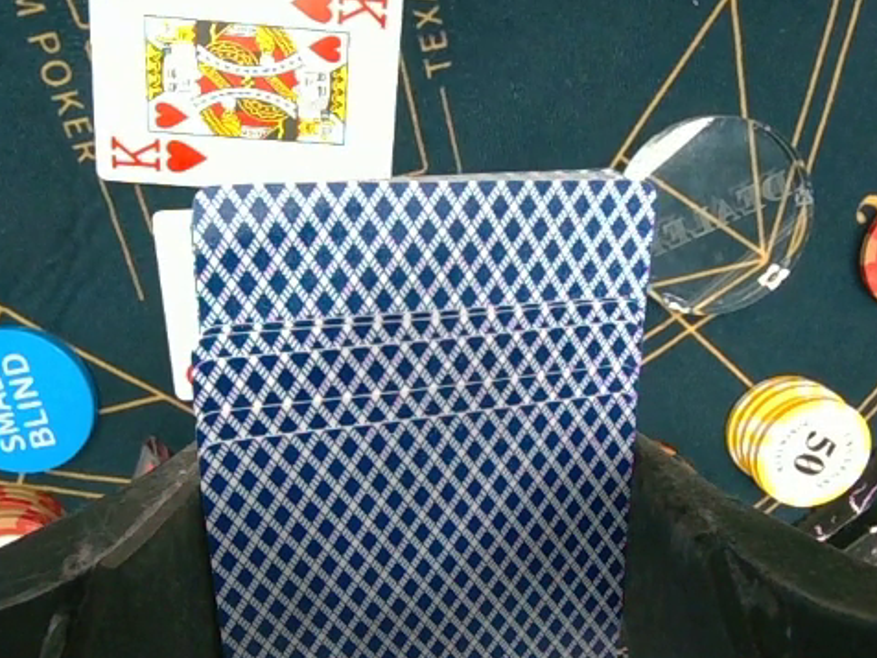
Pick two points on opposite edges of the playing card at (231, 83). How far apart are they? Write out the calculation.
True size ≈ 8.8 cm
Edge pixels: (95, 89), (397, 76)
Size in the image = √((397 - 95)² + (89 - 76)²) = 302 px
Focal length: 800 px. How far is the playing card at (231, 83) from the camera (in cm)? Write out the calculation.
Distance from the camera = focal length × true size / size in the image = 800 × 8.8 / 302 = 23.3 cm
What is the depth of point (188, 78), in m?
0.232
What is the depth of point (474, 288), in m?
0.108
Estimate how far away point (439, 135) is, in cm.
24.5
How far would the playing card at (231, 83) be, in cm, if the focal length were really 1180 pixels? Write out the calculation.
Distance from the camera = focal length × true size / size in the image = 1180 × 8.8 / 302 = 34.4 cm
